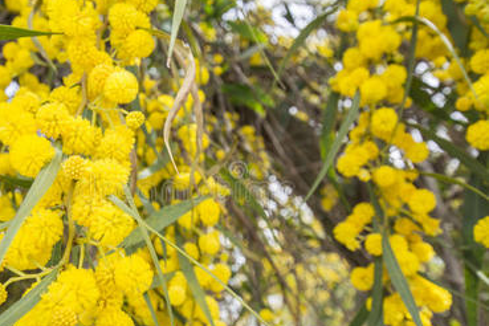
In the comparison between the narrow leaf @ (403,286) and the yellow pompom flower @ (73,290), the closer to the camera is the yellow pompom flower.
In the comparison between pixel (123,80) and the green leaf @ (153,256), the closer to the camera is the green leaf @ (153,256).
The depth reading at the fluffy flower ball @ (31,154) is 0.166 meters.
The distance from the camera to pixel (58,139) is 0.176 meters.
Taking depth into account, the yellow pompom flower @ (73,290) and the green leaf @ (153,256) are 0.023 meters apart.
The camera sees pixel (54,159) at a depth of 0.165 meters.
